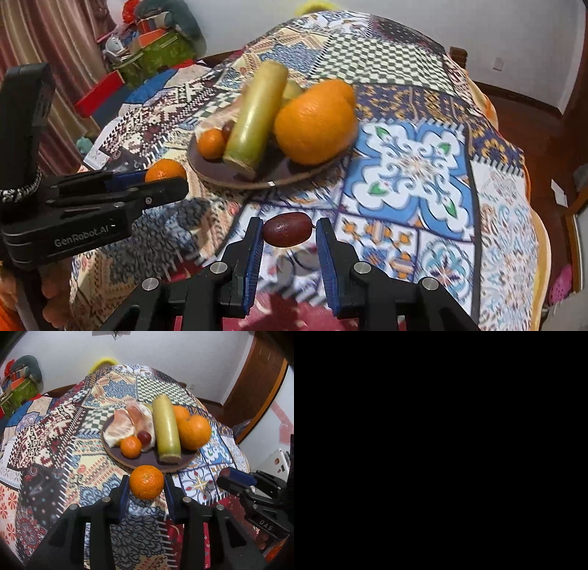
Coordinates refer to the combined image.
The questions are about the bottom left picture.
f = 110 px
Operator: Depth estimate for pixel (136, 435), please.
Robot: 192 mm
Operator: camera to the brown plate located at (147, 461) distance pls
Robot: 182 mm
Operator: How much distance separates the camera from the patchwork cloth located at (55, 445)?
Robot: 157 mm
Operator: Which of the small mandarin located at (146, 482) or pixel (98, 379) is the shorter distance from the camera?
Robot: The small mandarin located at (146, 482)
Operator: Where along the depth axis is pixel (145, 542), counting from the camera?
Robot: 110 mm
